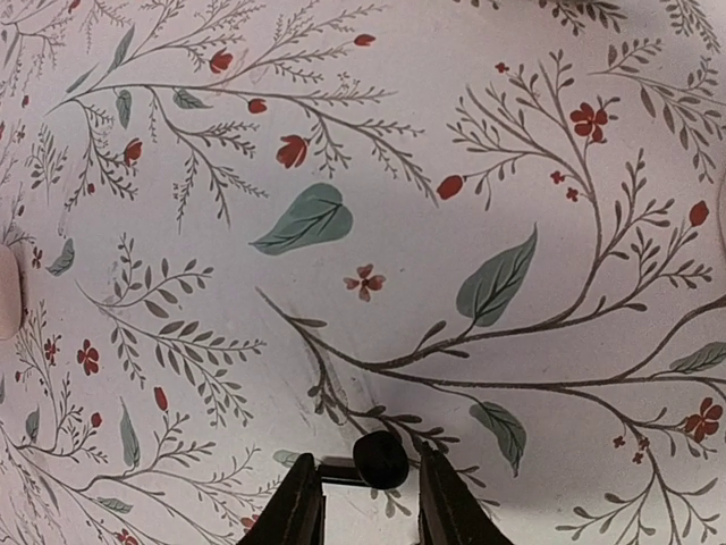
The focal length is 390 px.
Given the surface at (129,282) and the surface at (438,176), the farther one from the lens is the surface at (129,282).
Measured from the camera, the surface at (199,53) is 13.4 centimetres away.
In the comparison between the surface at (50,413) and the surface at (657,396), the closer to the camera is the surface at (657,396).
